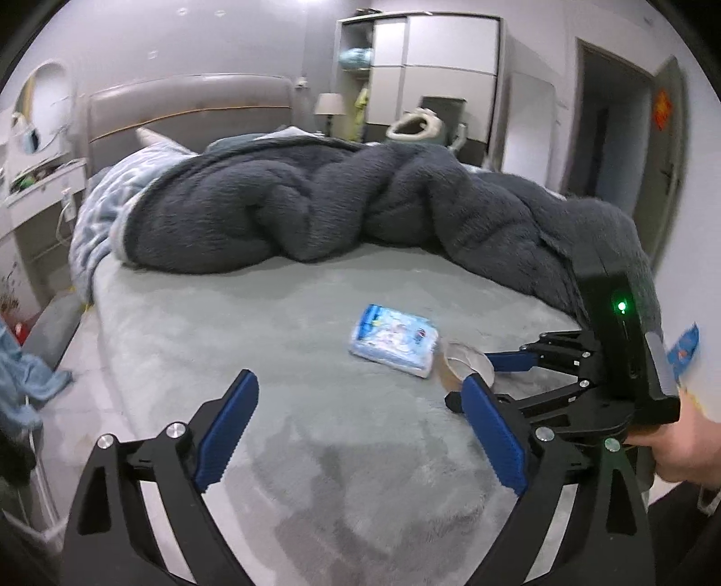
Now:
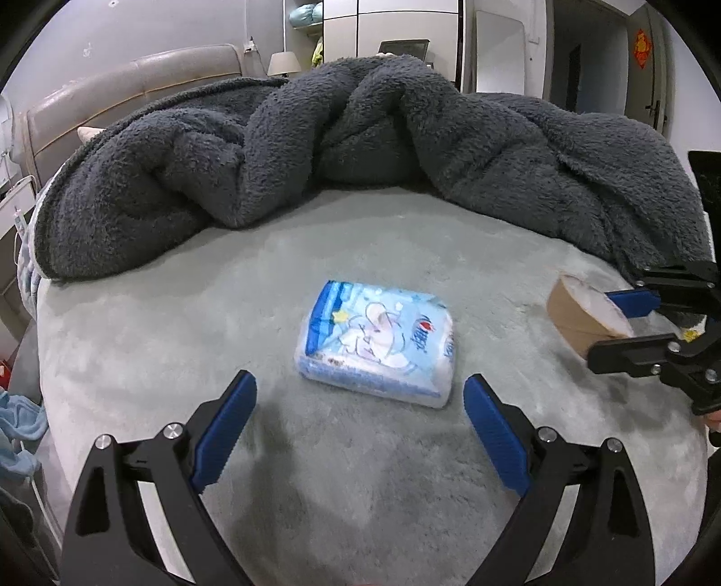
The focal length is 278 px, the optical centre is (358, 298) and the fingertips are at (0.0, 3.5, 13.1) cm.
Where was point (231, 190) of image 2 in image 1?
[302, 234]
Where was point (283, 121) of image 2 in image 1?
[346, 191]
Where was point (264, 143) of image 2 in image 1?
[330, 204]
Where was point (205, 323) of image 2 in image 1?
[286, 319]
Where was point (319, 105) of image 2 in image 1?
[371, 183]
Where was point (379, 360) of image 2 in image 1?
[395, 346]
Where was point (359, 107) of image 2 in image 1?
[398, 189]
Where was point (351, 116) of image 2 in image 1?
[392, 193]
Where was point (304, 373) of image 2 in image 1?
[352, 350]
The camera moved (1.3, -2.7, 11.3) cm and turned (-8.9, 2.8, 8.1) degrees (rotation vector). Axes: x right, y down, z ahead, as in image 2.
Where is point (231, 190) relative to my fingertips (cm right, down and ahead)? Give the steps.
Same point in image 1: (302, 234)
Lens distortion: too large to triangulate
Estimated depth ~ 23.0 cm
Right of the camera ~ -12.0 cm
Down from the camera ~ -10.2 cm
Offset = (right, down, depth) - fingertips = (-12.0, -10.2, 23.0) - (0.0, 3.5, 13.1) = (-12.0, -13.7, 9.9) cm
If I closed now, would that point be between the fingertips? no
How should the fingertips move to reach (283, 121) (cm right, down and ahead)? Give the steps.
Same point in image 1: (346, 191)
Lens distortion: too large to triangulate
Estimated depth ~ 21.7 cm
Right of the camera ~ -7.0 cm
Down from the camera ~ -16.8 cm
Offset = (right, down, depth) - fingertips = (-7.0, -16.8, 21.7) - (0.0, 3.5, 13.1) = (-7.0, -20.3, 8.6) cm
If I closed now, would that point be between the fingertips? no
